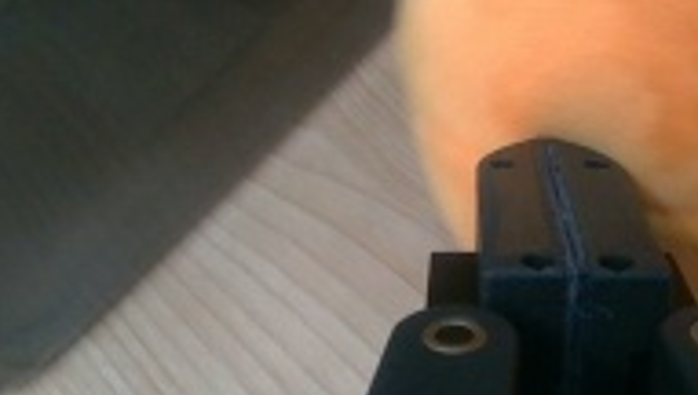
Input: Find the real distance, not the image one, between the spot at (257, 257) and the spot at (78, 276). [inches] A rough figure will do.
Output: 2 in
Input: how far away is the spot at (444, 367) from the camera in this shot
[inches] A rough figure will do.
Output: 3 in
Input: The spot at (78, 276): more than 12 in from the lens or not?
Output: no
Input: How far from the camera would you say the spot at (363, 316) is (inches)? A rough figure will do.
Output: 7 in
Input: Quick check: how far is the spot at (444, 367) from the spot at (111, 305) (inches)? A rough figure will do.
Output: 6 in
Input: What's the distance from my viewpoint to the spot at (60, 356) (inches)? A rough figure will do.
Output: 8 in
